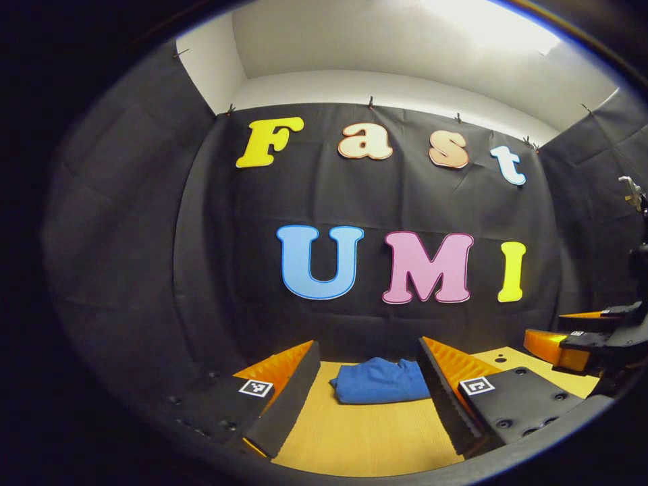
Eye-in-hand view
Question: Check: pixel (332, 217) nearer than 2000 mm to camera? True or false?
Answer: True.

Question: What distance separates pixel (238, 222) from the camera?
Answer: ~881 mm.

Question: Tell me how far it is between pixel (458, 241) and pixel (352, 335).
Answer: ~565 mm.

